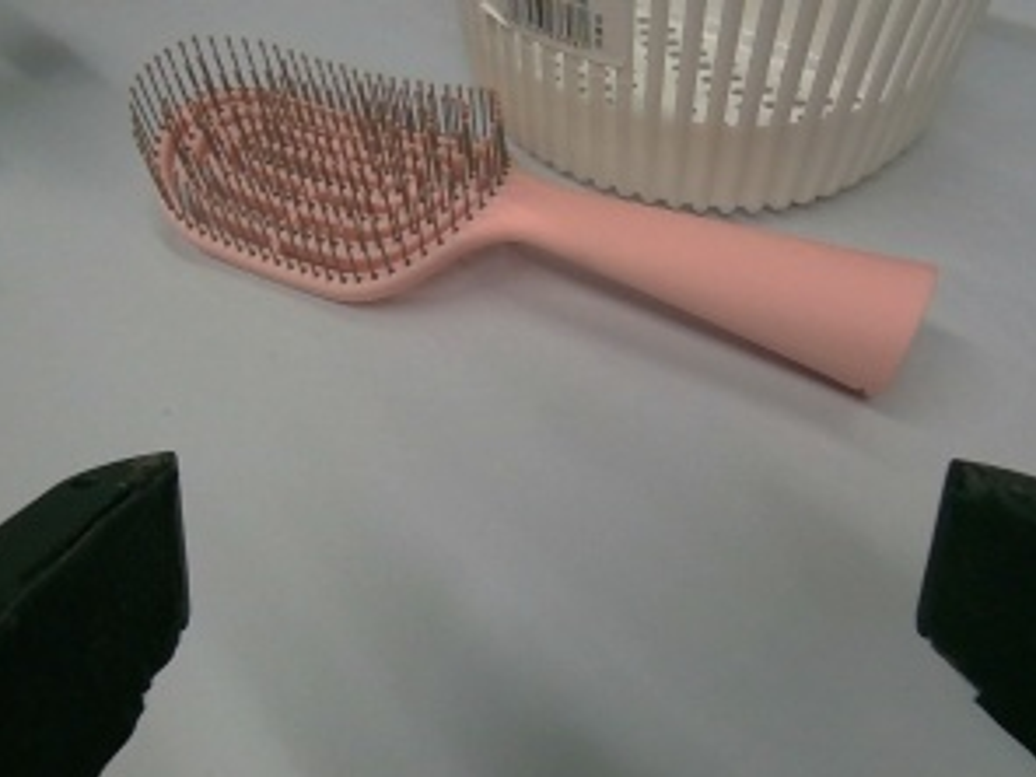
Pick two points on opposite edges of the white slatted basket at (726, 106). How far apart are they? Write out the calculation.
True span ≈ 11.6 cm
Edges: (505, 106), (932, 106)
Apparent span = 932 − 505 = 427 px
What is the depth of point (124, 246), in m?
0.241
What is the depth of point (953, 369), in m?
0.178
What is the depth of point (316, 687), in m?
0.152
